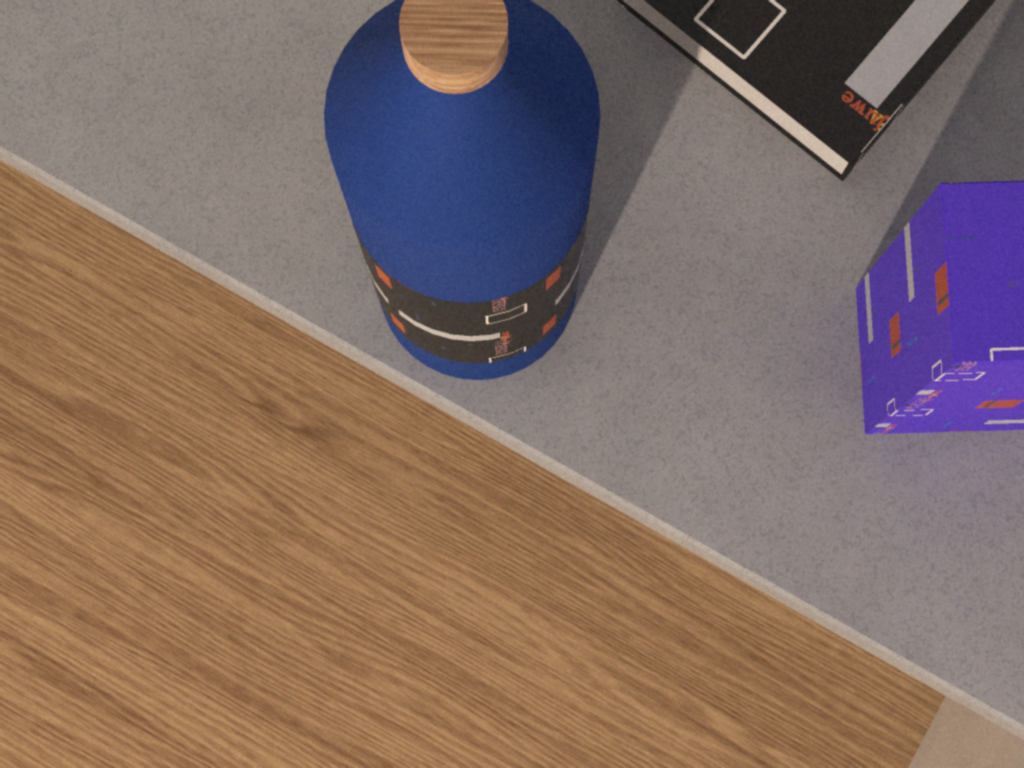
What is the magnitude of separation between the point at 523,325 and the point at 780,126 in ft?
0.61

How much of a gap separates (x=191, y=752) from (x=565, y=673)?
0.953 feet

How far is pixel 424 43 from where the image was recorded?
0.50 m

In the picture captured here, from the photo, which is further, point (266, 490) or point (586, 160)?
point (266, 490)

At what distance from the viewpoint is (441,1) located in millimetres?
502

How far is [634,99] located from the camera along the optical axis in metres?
0.82

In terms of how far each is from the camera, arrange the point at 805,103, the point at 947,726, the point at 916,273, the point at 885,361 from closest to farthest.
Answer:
the point at 916,273
the point at 885,361
the point at 805,103
the point at 947,726

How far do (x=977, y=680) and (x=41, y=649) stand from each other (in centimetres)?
83.8

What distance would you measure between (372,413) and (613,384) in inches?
25.47

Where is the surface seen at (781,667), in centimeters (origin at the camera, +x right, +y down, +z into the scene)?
(20.6, 21.7, 139.1)

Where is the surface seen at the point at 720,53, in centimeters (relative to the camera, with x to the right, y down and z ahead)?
(9.2, -14.5, 79.9)

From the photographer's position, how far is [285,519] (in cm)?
141.2

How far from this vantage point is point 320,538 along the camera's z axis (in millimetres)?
1409

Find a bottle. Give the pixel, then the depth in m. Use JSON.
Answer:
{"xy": [467, 175], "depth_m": 0.545}

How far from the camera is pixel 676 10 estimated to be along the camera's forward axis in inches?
31.60

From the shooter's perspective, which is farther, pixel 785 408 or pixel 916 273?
pixel 785 408

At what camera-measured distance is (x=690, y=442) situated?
794 mm

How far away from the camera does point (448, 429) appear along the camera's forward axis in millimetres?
1424
